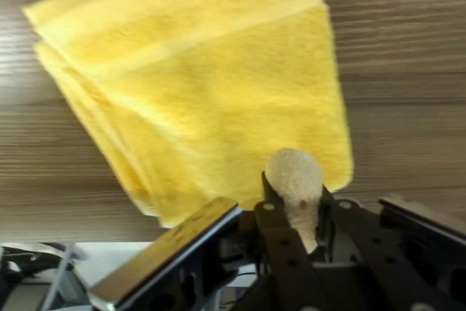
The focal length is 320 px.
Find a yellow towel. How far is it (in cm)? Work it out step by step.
Location: (230, 99)
Endpoints: (83, 126), (347, 126)
Span in the image = 347 - 83 = 264 px
Real span: about 19.1 cm
Depth = focal length * real span / span in the image = 320 * 19.1 / 264 = 23.2 cm
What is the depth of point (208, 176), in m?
0.241
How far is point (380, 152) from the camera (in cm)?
24.2
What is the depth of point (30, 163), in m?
0.270
